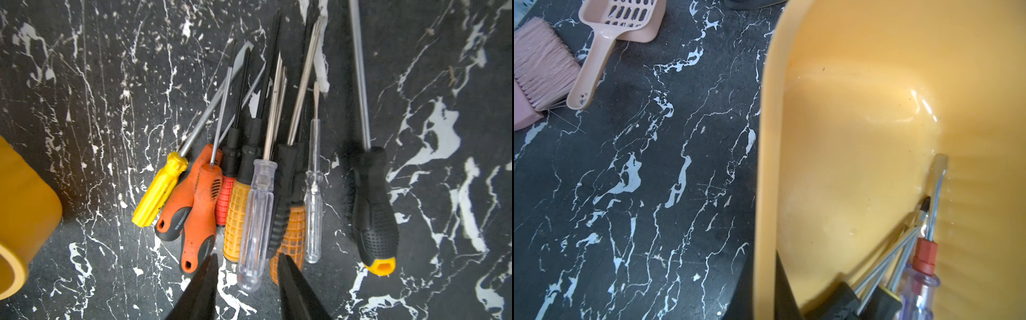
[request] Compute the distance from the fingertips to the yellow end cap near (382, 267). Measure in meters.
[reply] 0.101m.
